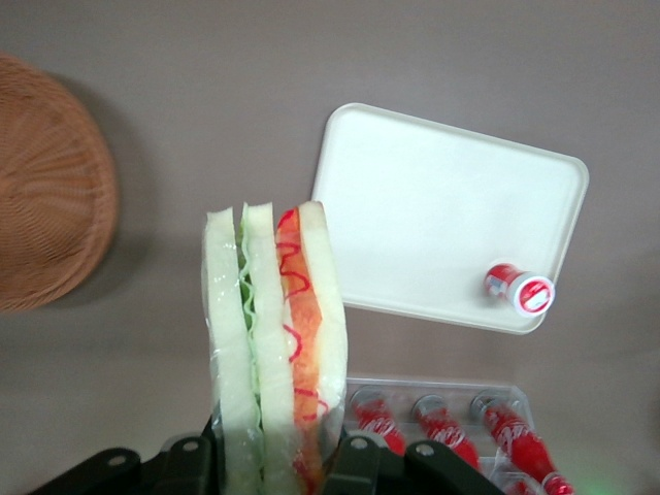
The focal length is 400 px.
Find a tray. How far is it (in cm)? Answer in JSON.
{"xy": [433, 206], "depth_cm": 55.1}
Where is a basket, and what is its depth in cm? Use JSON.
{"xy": [46, 196], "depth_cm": 48.4}
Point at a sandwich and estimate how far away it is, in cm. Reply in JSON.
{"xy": [273, 350], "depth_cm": 12.0}
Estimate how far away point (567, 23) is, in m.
0.52
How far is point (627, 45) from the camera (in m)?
0.54
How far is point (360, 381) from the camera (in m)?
0.59
